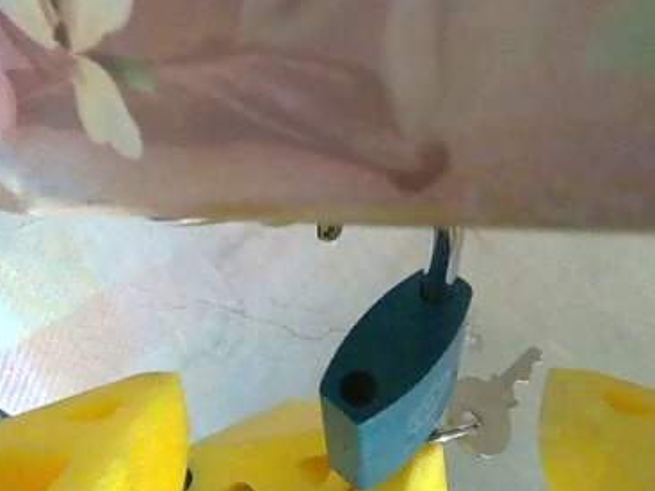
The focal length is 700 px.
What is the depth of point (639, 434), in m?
0.069
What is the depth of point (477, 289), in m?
0.154
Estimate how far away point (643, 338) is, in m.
0.131
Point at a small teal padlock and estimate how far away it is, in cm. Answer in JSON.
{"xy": [394, 381], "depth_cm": 8.8}
